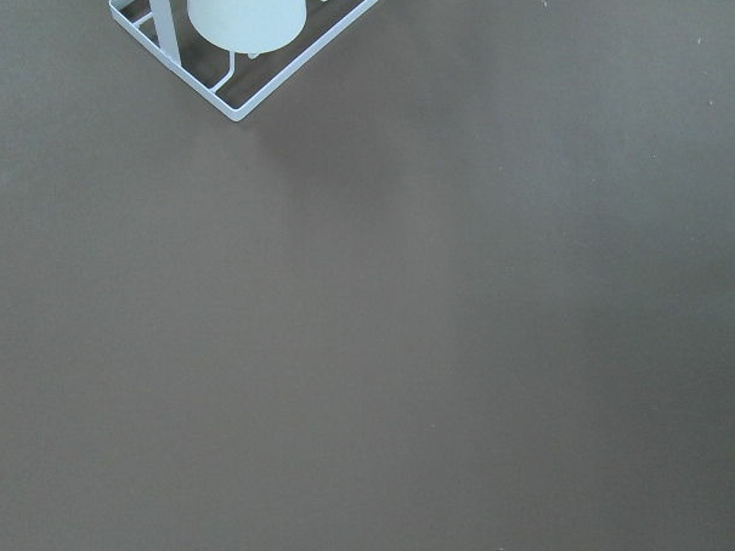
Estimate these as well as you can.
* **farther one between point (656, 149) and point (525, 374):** point (656, 149)
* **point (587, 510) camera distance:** 39.3 cm
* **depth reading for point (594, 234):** 46.1 cm
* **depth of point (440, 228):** 43.3 cm
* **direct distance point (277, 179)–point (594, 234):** 25.8 cm
